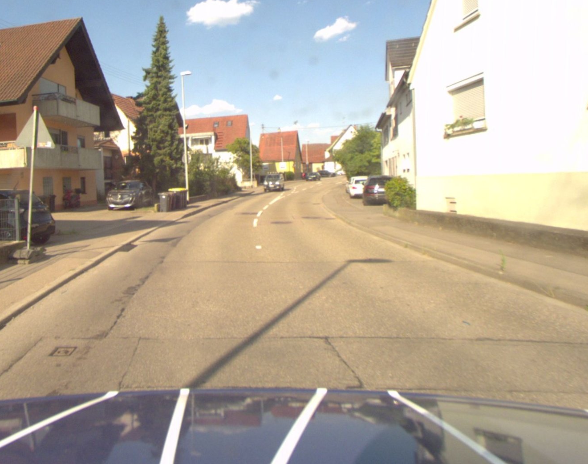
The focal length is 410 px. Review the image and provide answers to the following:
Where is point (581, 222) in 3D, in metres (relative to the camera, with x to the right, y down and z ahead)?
(4.59, -0.24, 8.43)

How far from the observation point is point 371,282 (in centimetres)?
909

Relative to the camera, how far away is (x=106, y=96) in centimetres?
2357

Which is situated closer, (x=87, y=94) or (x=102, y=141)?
(x=87, y=94)

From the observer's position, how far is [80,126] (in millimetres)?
21616

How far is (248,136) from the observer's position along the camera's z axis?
6563 cm

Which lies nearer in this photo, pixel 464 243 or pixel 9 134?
pixel 464 243

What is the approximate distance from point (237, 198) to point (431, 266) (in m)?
33.7

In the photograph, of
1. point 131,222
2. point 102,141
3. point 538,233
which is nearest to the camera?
point 538,233

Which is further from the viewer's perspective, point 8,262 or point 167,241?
point 167,241

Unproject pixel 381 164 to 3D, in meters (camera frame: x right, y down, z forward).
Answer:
(8.55, -7.39, 46.89)

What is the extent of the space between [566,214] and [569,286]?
1278 millimetres

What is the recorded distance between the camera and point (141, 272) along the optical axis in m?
7.39

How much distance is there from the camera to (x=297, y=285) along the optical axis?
8598mm

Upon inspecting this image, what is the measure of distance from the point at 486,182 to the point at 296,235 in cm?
751

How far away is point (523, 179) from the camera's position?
965 centimetres

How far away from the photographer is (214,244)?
14322 millimetres

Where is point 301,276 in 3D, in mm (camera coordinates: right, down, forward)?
(29, 965, 9492)

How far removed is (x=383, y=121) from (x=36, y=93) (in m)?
24.2

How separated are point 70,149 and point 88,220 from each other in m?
7.84

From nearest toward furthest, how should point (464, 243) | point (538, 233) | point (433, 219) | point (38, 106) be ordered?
point (538, 233) → point (464, 243) → point (433, 219) → point (38, 106)

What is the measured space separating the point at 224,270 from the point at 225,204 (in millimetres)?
25365

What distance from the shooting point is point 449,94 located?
38.5 ft
